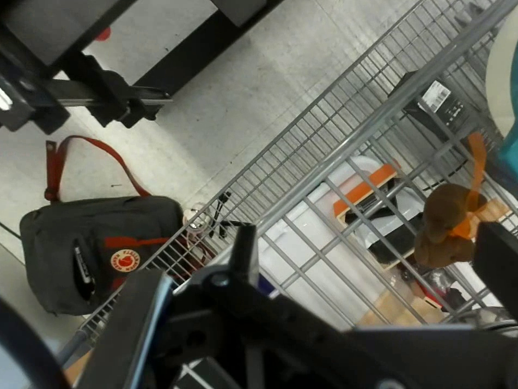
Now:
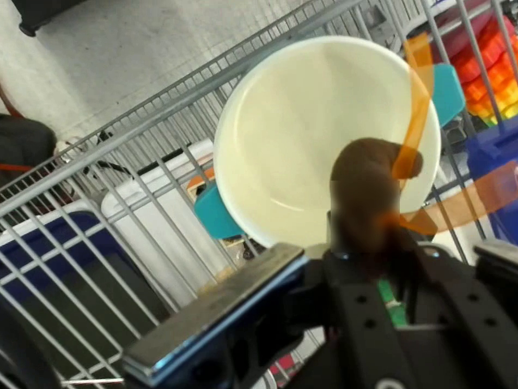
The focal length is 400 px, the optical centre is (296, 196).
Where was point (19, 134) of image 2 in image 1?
[152, 210]
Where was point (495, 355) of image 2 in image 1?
on the gripper
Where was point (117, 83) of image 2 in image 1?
[228, 144]
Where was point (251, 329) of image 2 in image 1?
on the gripper
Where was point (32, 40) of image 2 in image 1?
[152, 124]
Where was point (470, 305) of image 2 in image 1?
on the gripper
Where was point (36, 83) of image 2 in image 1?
[159, 162]
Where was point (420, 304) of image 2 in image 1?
on the gripper
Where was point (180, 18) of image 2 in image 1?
[275, 71]
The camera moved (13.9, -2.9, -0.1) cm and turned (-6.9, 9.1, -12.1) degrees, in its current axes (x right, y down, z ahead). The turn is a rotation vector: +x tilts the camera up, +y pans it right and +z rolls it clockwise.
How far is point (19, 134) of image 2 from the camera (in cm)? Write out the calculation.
Same point in image 1: (152, 210)
Lens distortion: small
Without the rotation = (152, 210) rotated by (6.9, -9.1, 12.1) degrees = (80, 121)
Parallax in x = 80 − 19 = 61 px
Pixels from centre = 80 − 296 = -216 px
Depth = (focal length × move right − pixels from centre × move ahead) ÷ parallax = (400 × 13.9 − (-216) × (-0.1)) ÷ 61 = (5560 − 21.6) ÷ 61 = 5538.4 ÷ 61 = 90.8 cm
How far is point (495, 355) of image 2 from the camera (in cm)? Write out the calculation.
Same point in image 1: it moves with the camera, so can't triangulate
Depth by eye ≈ 7.6 cm
